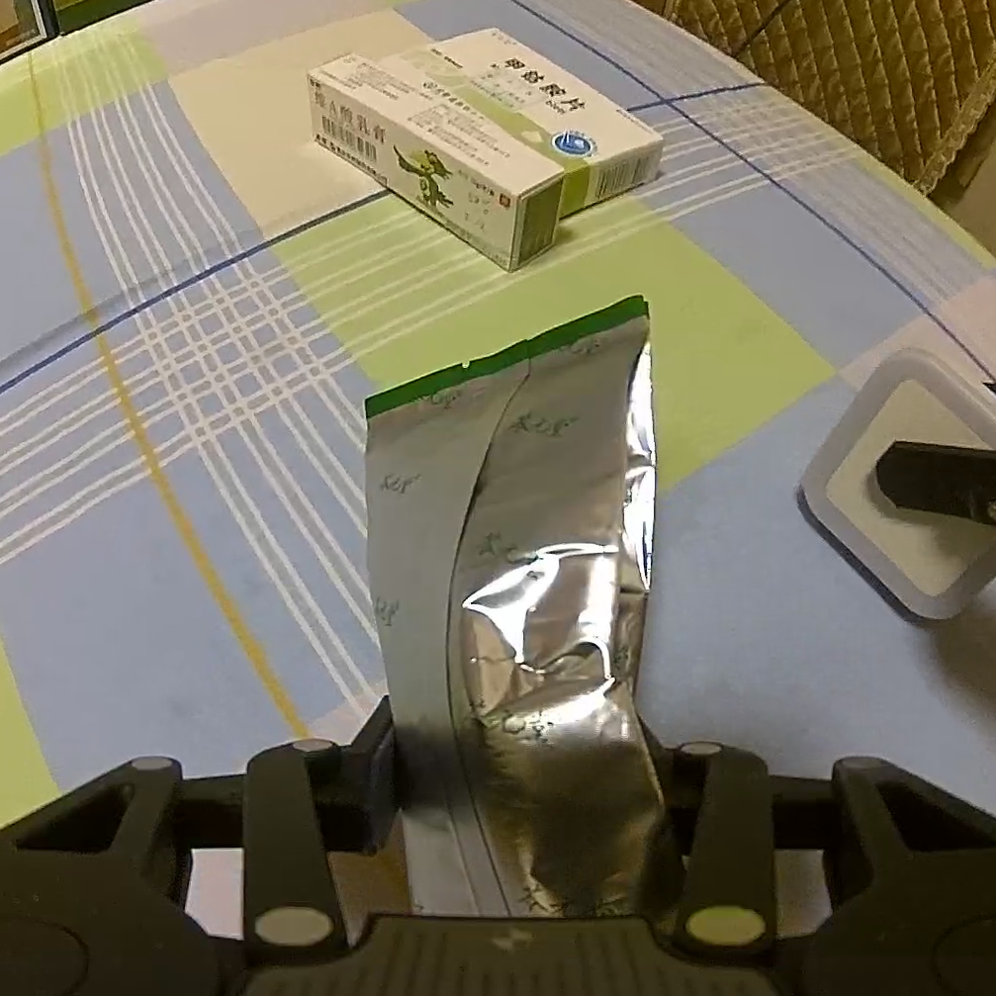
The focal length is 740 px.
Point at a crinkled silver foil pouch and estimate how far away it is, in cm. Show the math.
Pixel: (513, 464)
Edge pixels: (377, 621), (644, 605)
Span in the image = √((644 − 377)² + (621 − 605)²) = 267 px
Physical span ≈ 4.8 cm
Depth = focal length × physical span ÷ span in the image = 740 × 4.8 ÷ 267 = 13.3 cm
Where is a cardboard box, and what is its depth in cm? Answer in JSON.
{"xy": [398, 125], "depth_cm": 23.9}
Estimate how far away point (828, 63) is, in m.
0.650
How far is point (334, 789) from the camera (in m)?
0.098
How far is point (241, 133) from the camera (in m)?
0.290
